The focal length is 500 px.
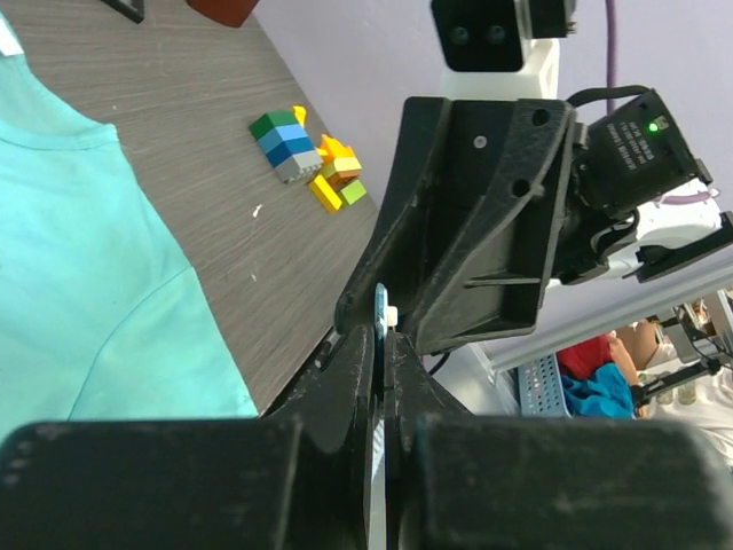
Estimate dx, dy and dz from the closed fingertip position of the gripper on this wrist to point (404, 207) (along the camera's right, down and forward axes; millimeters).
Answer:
(14, -47, 61)

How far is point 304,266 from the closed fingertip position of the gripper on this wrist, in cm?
43.0

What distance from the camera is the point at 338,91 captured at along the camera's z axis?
0.776 metres

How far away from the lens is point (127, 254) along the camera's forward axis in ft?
1.248

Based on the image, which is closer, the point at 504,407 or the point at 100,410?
the point at 100,410

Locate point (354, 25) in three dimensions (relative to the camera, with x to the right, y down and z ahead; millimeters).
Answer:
(-17, -371, 735)

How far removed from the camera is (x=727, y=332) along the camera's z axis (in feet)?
2.904

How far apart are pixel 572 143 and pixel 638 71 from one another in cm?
56.0

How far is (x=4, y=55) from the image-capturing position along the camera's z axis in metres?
0.367

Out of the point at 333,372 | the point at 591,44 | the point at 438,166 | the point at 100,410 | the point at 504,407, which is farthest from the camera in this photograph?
the point at 504,407

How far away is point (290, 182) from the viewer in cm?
62.3

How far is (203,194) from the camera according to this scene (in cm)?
48.9

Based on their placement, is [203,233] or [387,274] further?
[203,233]

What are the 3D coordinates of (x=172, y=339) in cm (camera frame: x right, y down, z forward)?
(-14.8, 5.0, 38.3)

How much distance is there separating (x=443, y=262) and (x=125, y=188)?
0.312 metres

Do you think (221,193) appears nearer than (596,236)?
No

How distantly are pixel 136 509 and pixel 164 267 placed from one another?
39.7 centimetres

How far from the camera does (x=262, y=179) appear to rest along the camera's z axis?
583 mm

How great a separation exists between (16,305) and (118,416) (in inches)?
3.59

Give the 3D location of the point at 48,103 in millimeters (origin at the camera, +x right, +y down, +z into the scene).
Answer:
(-245, -132, 388)

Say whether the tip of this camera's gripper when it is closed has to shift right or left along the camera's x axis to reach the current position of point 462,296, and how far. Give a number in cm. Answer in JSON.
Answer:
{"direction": "right", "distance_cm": 3.5}

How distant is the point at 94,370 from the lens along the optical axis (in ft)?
1.049

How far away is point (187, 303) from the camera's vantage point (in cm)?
40.7

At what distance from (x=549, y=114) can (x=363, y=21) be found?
24.27 inches

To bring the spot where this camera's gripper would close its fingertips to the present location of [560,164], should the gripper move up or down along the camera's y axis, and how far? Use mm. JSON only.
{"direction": "up", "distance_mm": 66}

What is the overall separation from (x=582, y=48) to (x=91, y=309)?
66.5 cm

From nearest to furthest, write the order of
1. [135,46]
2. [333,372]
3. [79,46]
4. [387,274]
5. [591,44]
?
[333,372]
[387,274]
[79,46]
[135,46]
[591,44]
